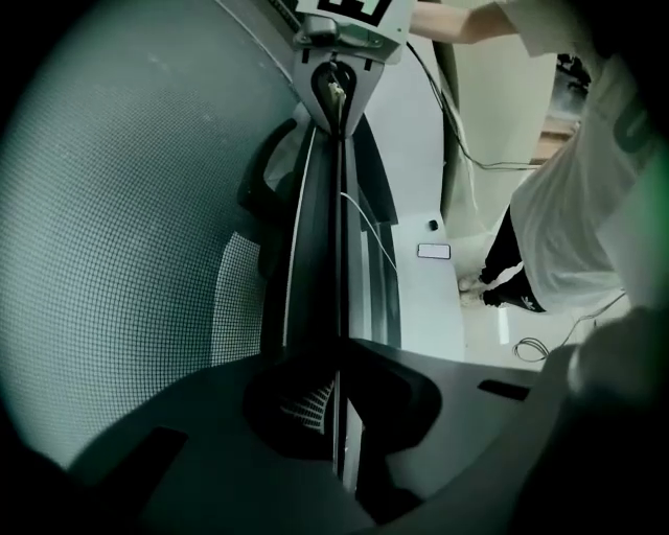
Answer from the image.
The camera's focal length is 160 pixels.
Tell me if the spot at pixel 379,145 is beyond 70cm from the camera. No
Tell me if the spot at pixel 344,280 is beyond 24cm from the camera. No
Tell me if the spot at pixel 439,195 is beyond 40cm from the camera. Yes
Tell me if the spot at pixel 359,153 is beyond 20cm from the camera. Yes
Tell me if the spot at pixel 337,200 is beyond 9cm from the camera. Yes
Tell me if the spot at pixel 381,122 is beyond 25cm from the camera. Yes
